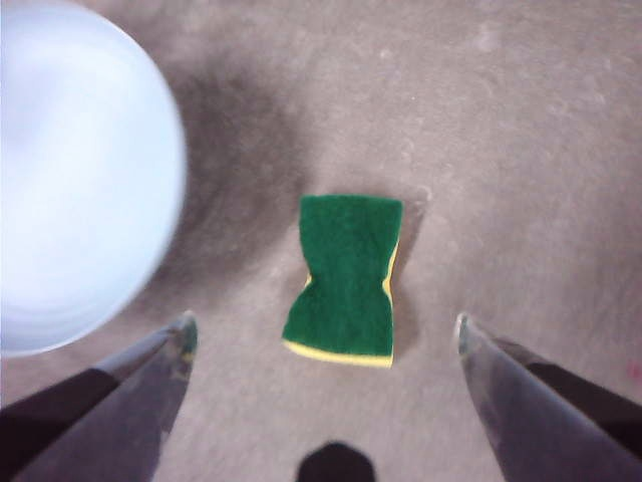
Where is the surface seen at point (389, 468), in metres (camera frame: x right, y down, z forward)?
(0.036, 0.137, 0.272)

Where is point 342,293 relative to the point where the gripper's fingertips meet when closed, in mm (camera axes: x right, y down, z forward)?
(8, 7, 141)

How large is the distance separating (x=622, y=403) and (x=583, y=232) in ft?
0.76

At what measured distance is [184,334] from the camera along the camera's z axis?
0.12 meters

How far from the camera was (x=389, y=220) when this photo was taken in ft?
0.92

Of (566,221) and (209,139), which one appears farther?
(209,139)

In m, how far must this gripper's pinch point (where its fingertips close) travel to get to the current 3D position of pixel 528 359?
0.06

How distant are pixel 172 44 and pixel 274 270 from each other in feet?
0.76

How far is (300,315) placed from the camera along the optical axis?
277mm

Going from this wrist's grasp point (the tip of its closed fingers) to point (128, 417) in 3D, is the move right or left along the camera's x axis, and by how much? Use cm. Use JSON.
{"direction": "left", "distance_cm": 4.1}

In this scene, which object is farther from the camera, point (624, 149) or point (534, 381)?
point (624, 149)

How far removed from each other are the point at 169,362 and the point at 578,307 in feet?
0.84

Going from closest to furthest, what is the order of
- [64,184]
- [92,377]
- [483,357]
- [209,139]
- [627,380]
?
[92,377] < [483,357] < [627,380] < [64,184] < [209,139]

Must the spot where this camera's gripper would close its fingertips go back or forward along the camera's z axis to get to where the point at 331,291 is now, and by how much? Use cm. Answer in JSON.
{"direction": "forward", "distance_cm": 14.5}

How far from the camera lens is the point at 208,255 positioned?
13.20 inches

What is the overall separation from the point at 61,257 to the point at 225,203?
0.372 feet

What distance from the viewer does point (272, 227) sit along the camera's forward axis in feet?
1.09

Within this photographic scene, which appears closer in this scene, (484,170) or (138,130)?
(138,130)

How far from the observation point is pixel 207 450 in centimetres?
29.6

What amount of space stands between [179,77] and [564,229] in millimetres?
322

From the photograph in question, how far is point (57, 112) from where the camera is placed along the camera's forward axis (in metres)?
0.29

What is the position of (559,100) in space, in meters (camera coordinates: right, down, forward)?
(0.162, -0.097, 0.319)

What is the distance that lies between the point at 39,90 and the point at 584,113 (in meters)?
0.36

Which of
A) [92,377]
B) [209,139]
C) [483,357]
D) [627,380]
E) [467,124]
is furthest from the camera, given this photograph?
[209,139]

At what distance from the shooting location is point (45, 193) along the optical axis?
293 mm

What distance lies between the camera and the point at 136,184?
285mm

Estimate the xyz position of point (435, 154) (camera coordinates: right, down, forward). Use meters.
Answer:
(0.077, -0.062, 0.325)
